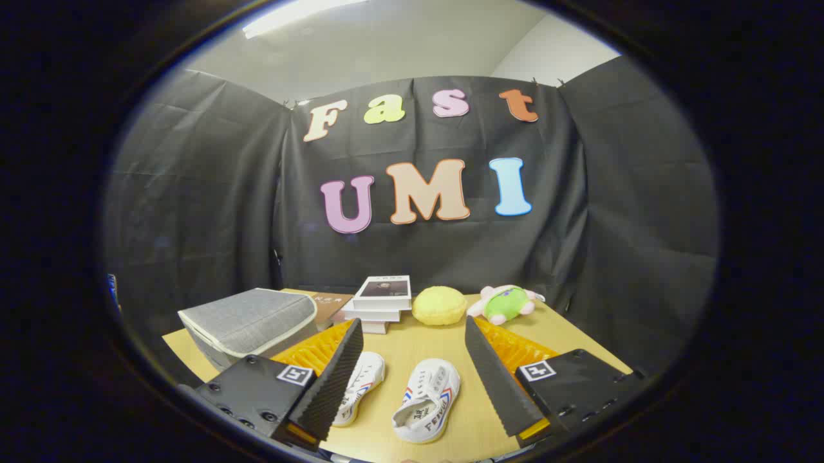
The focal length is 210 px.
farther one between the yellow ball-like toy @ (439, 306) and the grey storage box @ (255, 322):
the yellow ball-like toy
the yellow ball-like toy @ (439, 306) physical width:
161 millimeters
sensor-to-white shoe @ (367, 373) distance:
324 millimeters
